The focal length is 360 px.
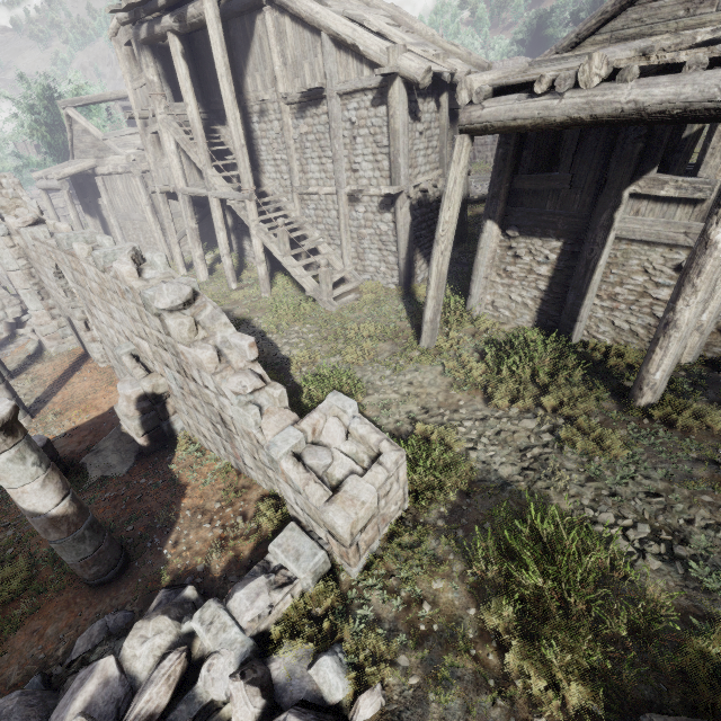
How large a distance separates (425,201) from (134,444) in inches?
445

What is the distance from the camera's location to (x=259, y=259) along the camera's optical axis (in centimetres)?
1397

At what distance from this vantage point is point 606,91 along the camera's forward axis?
5438 millimetres

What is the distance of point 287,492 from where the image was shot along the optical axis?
16.4 ft

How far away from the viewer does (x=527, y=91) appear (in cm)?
792

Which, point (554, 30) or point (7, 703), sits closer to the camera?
point (7, 703)

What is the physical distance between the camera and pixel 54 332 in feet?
42.9

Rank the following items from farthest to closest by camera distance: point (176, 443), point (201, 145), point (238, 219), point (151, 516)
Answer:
point (238, 219)
point (201, 145)
point (176, 443)
point (151, 516)

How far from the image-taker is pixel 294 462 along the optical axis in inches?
184

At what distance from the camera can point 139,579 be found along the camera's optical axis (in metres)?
5.28

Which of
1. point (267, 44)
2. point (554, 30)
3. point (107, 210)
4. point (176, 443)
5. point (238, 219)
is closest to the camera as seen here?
point (176, 443)

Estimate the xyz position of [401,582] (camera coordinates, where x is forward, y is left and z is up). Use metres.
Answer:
(4.58, -0.52, -2.83)

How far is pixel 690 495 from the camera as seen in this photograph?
476 cm

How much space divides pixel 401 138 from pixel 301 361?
23.5ft

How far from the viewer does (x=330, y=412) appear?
527 cm

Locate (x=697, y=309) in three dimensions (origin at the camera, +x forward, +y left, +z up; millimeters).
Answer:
(5441, -5093, 774)

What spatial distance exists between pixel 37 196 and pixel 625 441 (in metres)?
52.7

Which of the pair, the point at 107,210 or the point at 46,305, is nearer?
the point at 46,305

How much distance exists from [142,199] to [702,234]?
22829mm

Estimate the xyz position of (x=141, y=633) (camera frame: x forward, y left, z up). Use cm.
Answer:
(410, 249, -311)

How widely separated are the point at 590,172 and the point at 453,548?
7.93m

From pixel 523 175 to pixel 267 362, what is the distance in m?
8.16

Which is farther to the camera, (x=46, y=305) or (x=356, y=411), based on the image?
(x=46, y=305)
